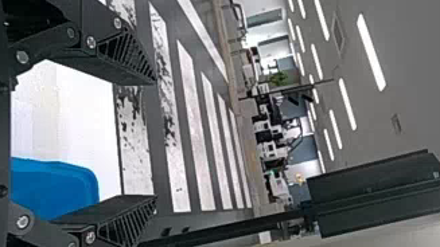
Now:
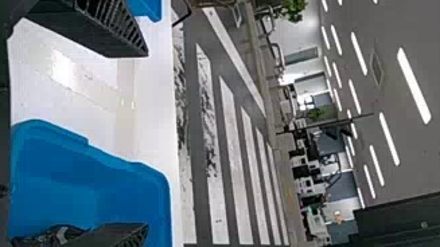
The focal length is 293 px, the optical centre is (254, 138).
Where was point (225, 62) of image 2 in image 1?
[182, 23]
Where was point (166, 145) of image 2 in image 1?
[100, 130]
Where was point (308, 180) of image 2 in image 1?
[271, 144]
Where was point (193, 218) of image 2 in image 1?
[151, 188]
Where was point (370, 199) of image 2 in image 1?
[329, 161]
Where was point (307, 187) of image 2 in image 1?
[270, 151]
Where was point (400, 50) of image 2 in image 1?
[360, 16]
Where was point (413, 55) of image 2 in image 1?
[372, 23]
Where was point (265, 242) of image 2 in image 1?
[228, 206]
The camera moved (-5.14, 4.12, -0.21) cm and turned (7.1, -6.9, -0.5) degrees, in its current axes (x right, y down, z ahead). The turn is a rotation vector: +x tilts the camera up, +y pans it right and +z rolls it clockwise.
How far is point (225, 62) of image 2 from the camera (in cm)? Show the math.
In image 1: (182, 23)
Lens distortion: small
Without the rotation = (182, 23) rotated by (-7.1, 6.9, 0.5) degrees = (221, 65)
Disparity in x = 221 − 225 = -4 px, too small to triangulate
Depth by eye ≈ 453.0 cm
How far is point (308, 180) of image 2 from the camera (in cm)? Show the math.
In image 1: (271, 144)
Lens distortion: small
Without the rotation = (271, 144) rotated by (-7.1, 6.9, 0.5) degrees = (307, 181)
Disparity in x = 307 − 308 = -1 px, too small to triangulate
Depth by eye ≈ 886.3 cm
